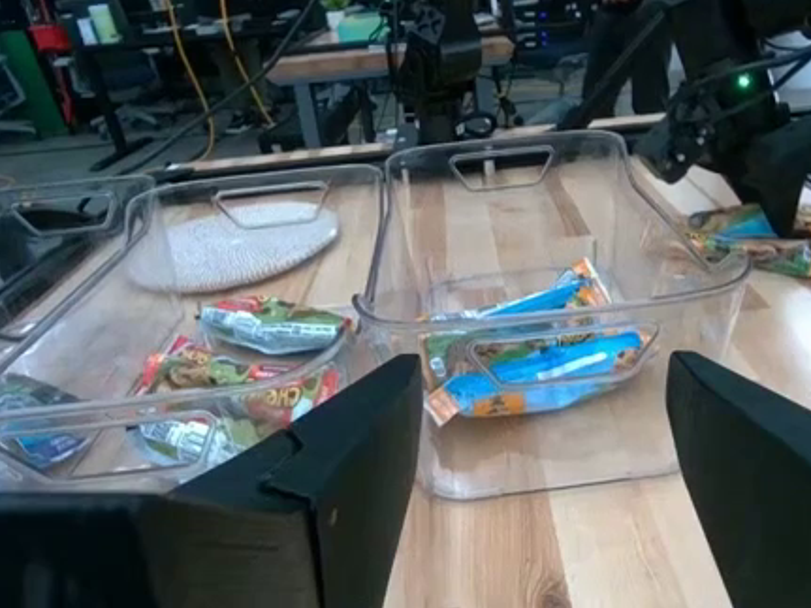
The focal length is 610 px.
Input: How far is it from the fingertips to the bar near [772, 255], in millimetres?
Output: 408 mm
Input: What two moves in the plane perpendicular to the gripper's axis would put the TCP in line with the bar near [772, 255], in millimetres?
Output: 200 mm to the right / 87 mm down
